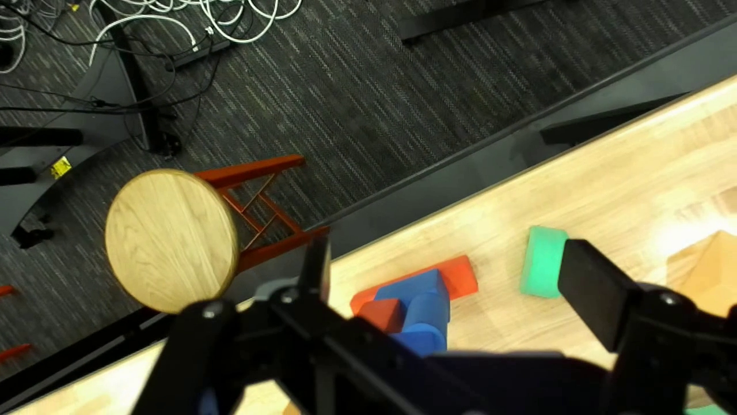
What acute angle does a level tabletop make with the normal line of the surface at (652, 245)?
90°

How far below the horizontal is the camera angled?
75°

